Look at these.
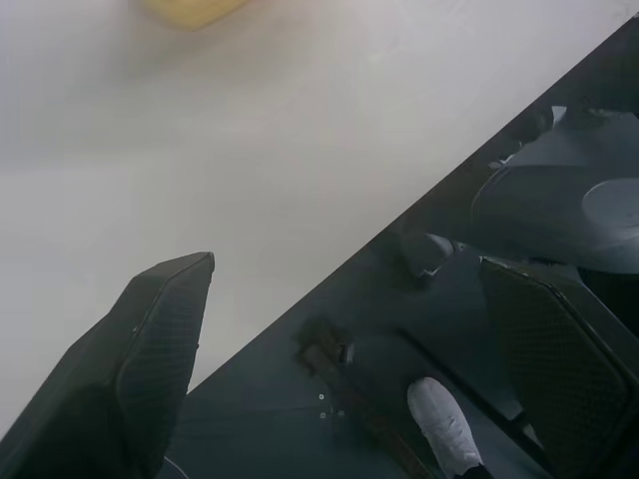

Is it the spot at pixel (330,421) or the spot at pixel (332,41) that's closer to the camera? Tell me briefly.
The spot at pixel (332,41) is nearer the lens.
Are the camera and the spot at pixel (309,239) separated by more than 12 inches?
no
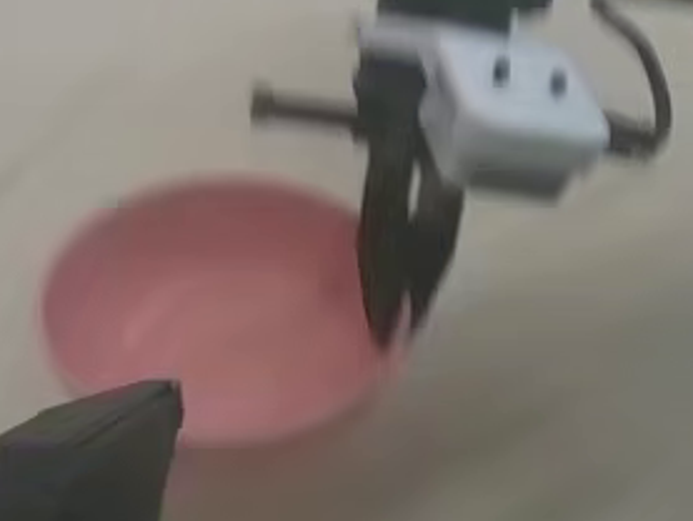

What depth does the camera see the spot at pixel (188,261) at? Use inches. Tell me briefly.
It's about 16.6 inches away.
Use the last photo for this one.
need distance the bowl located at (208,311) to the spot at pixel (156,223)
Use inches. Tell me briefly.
Best guess: 1.6 inches.
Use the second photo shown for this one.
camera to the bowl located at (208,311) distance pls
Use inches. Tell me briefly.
Approximately 16.3 inches.
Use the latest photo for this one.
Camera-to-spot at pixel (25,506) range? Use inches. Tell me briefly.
I'd estimate 2.7 inches.
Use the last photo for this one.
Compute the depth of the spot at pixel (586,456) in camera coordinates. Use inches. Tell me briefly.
I'd estimate 15.4 inches.
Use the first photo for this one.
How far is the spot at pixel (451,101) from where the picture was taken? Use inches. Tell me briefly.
9.1 inches or so.
